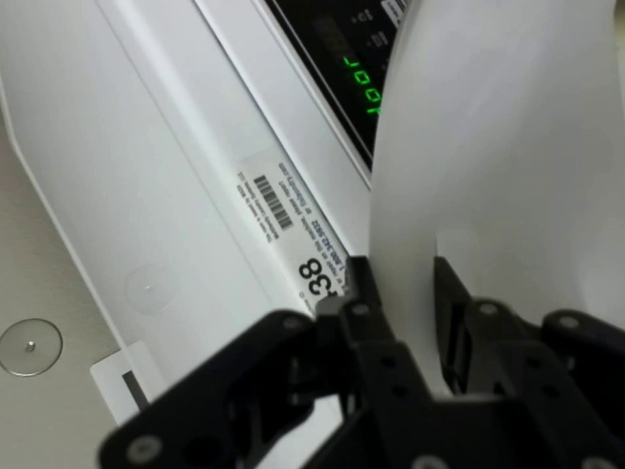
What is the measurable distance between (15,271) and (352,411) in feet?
3.21

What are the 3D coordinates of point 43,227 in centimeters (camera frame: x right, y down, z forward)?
(-53.4, -1.5, 94.4)

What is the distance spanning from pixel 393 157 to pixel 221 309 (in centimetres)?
21.3

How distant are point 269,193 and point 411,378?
0.547 feet

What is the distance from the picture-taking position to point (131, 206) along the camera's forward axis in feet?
1.36

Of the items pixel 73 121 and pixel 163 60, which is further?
pixel 73 121

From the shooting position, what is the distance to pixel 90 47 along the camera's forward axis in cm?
34.4

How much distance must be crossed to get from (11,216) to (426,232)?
3.234 ft

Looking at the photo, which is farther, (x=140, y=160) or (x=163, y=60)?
(x=140, y=160)

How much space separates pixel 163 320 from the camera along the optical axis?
0.48 metres

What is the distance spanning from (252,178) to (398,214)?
0.11m

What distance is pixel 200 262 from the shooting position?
331 millimetres

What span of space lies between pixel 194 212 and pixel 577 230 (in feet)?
0.71

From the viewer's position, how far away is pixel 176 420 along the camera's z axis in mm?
87

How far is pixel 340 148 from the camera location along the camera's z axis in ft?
0.86

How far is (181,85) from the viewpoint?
0.26m

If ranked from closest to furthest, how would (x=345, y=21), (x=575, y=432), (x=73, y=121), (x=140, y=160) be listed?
(x=575, y=432) → (x=345, y=21) → (x=140, y=160) → (x=73, y=121)

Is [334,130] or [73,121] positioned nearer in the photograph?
[334,130]

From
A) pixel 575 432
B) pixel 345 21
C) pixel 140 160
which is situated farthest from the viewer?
pixel 140 160

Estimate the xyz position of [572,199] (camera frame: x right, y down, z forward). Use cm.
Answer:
(9.5, -1.3, 17.6)

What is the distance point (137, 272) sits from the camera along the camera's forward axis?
48.8 centimetres

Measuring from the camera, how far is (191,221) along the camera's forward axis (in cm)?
31.5

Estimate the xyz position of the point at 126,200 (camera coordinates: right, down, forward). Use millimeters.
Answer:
(-165, -30, 421)
